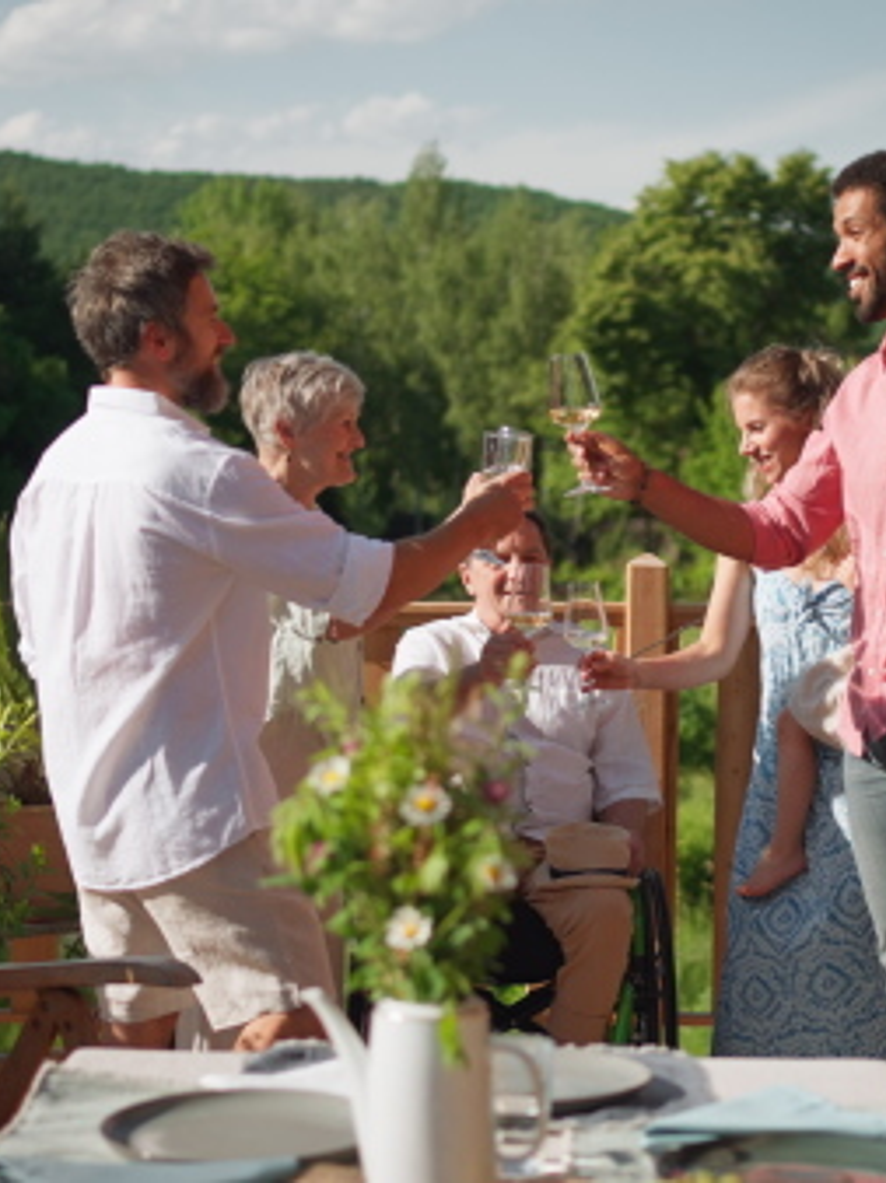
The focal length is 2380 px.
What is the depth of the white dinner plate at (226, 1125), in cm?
207.4
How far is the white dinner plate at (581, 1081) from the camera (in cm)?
221.1
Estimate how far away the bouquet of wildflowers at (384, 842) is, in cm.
178.8
